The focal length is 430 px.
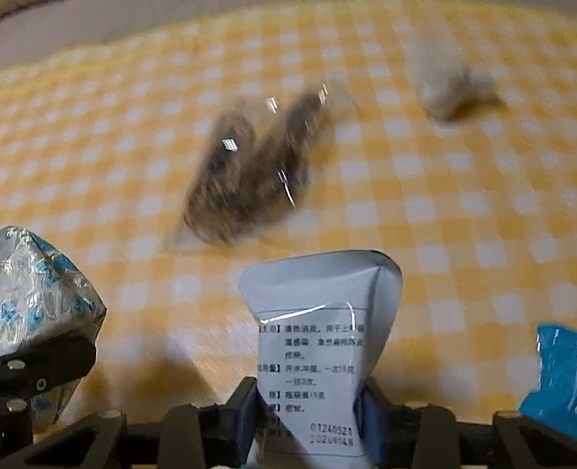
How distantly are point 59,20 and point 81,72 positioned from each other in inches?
9.86

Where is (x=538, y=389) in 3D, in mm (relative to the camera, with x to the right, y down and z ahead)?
(135, 81, 194)

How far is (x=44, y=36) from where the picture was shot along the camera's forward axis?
0.561 metres

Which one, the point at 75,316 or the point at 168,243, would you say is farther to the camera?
the point at 168,243

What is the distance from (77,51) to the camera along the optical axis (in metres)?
0.488

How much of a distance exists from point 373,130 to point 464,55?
0.473ft

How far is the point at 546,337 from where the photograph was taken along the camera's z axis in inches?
8.13

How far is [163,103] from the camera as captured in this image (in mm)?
390

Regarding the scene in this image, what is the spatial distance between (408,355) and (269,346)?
12.2 centimetres

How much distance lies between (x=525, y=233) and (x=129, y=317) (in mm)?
264

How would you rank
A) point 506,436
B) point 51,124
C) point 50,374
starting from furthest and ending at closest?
point 51,124 > point 50,374 > point 506,436

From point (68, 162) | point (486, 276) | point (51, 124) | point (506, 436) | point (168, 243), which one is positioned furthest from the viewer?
point (51, 124)

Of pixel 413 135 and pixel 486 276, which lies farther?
pixel 413 135

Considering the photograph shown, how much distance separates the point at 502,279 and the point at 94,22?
633 mm

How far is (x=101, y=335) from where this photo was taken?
0.850 feet

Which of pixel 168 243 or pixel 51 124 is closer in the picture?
pixel 168 243

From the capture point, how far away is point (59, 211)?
1.108ft

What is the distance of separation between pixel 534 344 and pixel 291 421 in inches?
6.55

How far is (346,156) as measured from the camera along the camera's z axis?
30.9 cm

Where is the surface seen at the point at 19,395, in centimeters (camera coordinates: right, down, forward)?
(-9.4, 5.2, 12.0)

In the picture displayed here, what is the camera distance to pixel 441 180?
28.5cm

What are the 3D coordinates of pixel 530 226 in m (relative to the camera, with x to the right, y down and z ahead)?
(0.159, -0.009, 0.254)

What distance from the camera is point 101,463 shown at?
0.209 feet
